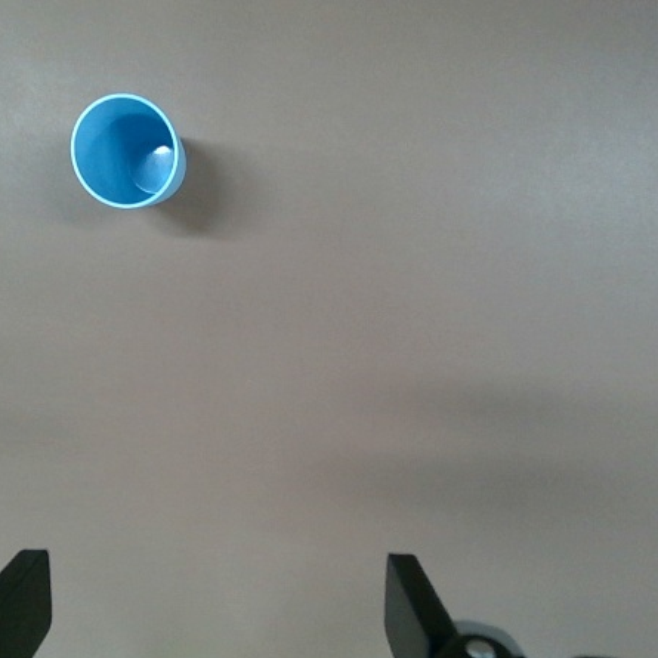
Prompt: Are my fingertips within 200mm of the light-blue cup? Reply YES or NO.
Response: NO

